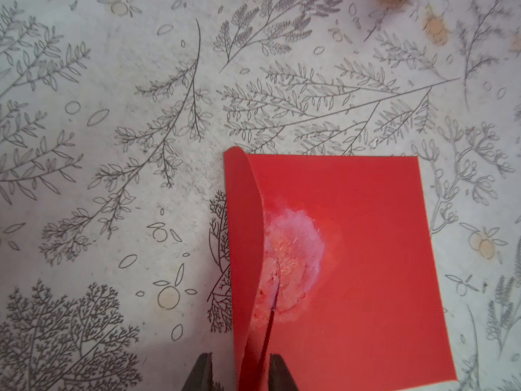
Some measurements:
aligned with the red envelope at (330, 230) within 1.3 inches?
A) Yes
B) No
B

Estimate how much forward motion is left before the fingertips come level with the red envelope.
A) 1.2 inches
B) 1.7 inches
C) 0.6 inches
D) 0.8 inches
B

